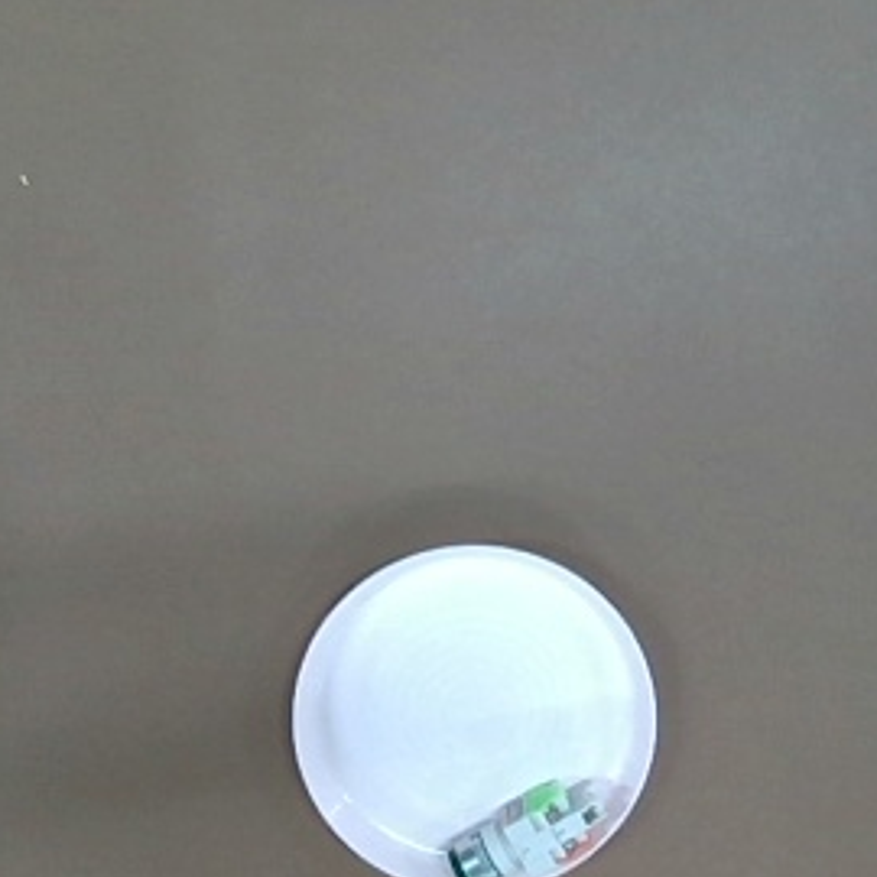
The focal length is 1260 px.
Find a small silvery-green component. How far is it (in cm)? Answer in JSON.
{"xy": [550, 823], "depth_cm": 63.2}
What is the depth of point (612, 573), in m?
0.641
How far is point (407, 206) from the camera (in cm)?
61.2
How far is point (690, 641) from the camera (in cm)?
64.6
